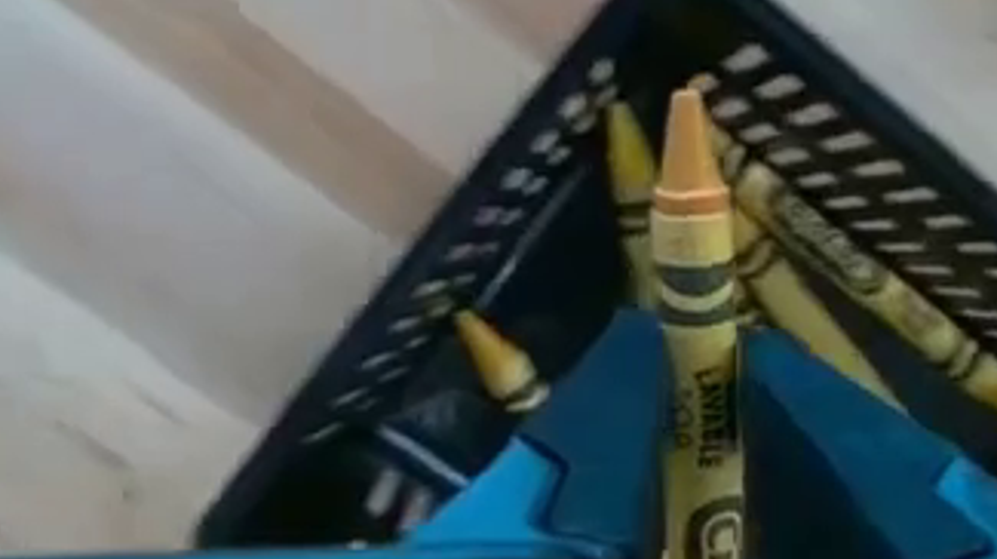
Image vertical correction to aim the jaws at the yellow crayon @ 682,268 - Up.
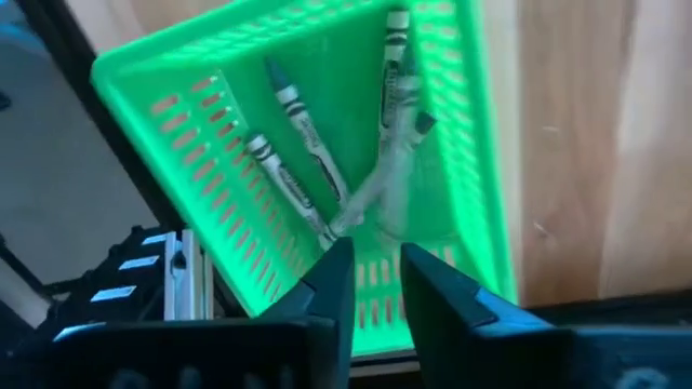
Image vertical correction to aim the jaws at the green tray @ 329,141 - Up.
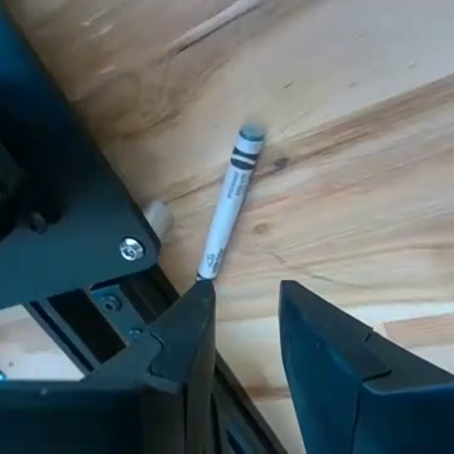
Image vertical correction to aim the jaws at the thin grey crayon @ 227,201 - Up.
